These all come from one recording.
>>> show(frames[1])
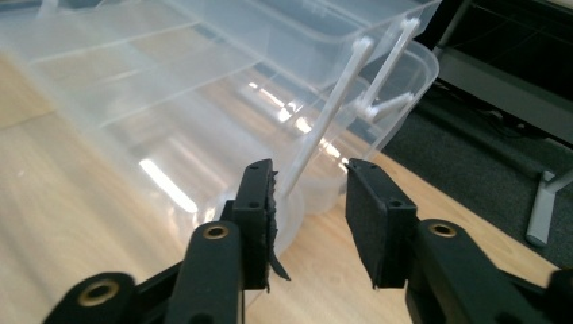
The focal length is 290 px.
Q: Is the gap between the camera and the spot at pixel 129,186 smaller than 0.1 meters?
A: No
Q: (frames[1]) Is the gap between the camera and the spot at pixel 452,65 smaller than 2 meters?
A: Yes
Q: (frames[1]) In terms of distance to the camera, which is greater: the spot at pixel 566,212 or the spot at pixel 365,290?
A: The spot at pixel 566,212
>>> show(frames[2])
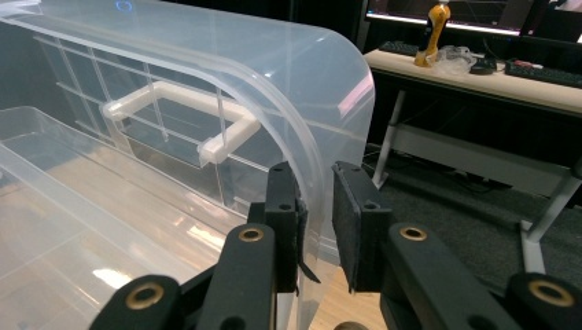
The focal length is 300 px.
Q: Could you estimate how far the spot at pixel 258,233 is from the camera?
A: 0.07 meters
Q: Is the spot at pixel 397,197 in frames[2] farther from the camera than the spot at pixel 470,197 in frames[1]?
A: Yes
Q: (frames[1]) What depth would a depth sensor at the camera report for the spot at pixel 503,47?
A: 1.36 meters
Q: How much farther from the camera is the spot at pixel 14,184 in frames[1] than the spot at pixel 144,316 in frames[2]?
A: 0.22 meters
